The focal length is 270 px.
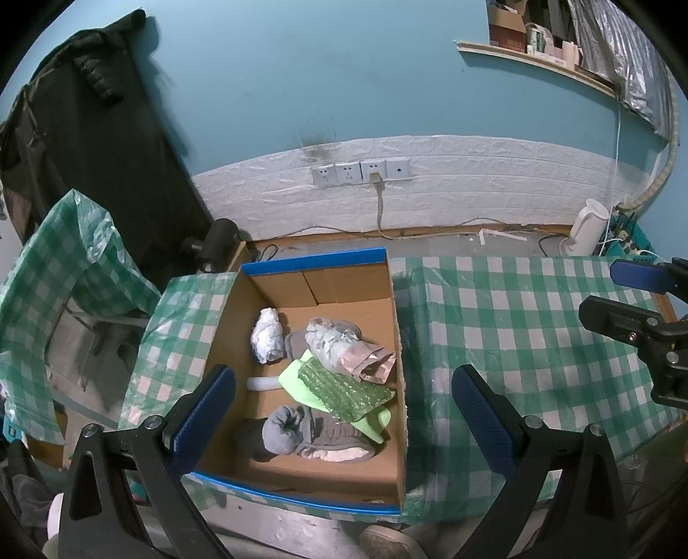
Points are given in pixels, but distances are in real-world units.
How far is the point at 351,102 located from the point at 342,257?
587mm

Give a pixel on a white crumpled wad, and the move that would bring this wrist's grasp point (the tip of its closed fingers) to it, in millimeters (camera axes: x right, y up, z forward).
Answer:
[268, 336], offset (-109, -34, 243)

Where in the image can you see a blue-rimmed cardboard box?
(394, 327)

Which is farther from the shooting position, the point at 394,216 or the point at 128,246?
the point at 394,216

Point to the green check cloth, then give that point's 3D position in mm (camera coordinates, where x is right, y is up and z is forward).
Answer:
(516, 336), at (270, -71, 339)

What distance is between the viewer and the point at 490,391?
8.0 cm

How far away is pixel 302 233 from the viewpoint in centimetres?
108.1

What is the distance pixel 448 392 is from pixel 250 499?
31.4 cm

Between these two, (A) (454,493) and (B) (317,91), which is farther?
(B) (317,91)

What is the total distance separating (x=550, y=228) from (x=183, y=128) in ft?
5.03

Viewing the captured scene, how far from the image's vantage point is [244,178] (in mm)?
876

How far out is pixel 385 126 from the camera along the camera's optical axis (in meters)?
0.69

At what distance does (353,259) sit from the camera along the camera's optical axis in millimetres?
355

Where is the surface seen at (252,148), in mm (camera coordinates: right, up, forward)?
(-308, 487, 780)

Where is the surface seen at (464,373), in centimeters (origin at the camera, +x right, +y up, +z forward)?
(5.0, -3.4, 9.7)

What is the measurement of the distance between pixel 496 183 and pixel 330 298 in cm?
79.2

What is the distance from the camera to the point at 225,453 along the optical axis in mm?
272

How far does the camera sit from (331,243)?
107.2 centimetres

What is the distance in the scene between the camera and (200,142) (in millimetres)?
747

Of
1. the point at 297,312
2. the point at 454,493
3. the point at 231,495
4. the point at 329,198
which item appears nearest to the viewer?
the point at 454,493

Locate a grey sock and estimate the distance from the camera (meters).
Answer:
(286, 432), 0.250 meters
